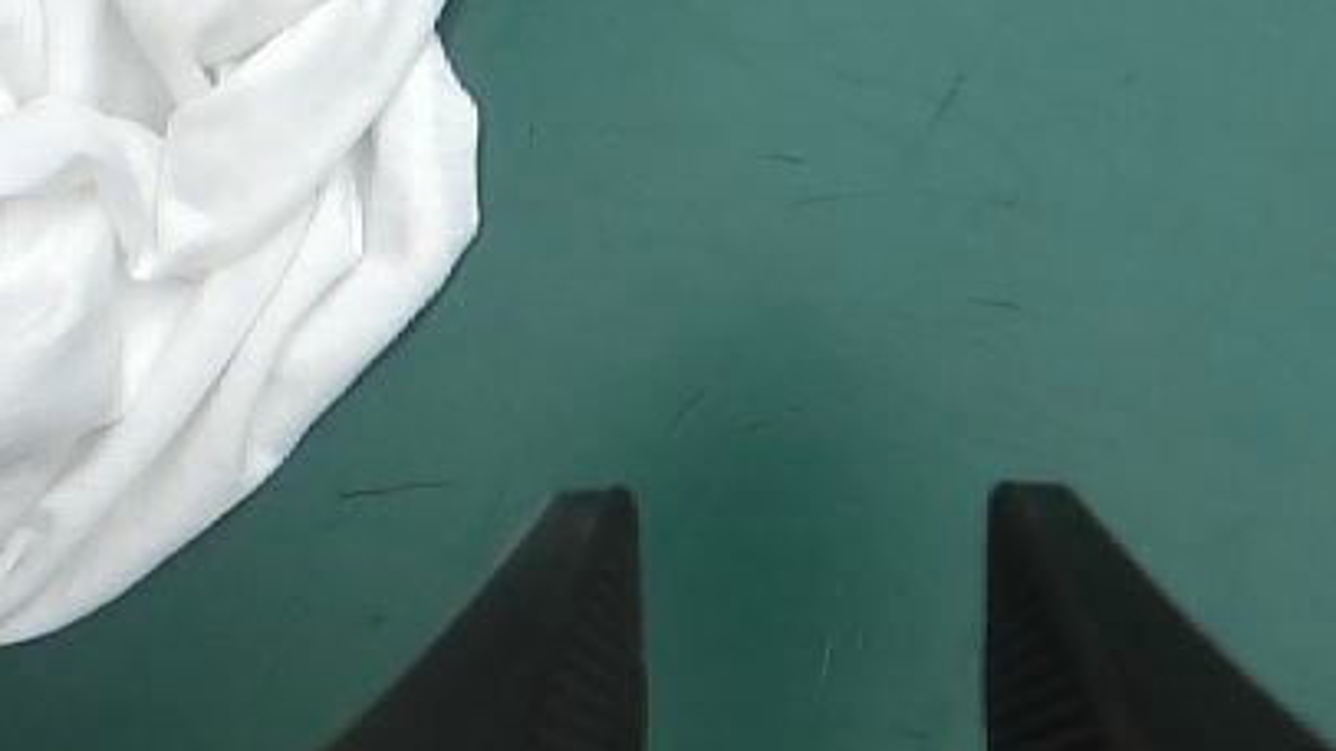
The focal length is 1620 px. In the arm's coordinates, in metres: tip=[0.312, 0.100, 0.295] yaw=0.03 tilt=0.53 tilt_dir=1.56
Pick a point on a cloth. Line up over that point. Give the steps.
Cloth: pixel (106, 139)
Spot straight below the gripper: (756, 510)
Error right in the picture ≈ -0.122 m
Error up in the picture ≈ 0.067 m
Picture right, in the arm's axes = (cos(yaw), sin(yaw)) = (cos(0.03), sin(0.03)) = (1.000, 0.030)
Picture up, in the arm's axes = (-sin(yaw), cos(yaw)) = (-0.030, 1.000)
Move = error right × picture right + error up × picture up = -0.122 × (1.000, 0.030) + 0.067 × (-0.030, 1.000) = (-0.124, 0.063) m
Target = tip + move = (0.312, 0.100) + (-0.124, 0.063) = (0.188, 0.163) m
Distance to move = √((-0.124)² + 0.063²) = 0.139 m
Lined up before moving (within 0.02 m)? 0.139 ≥ 0.02, so no
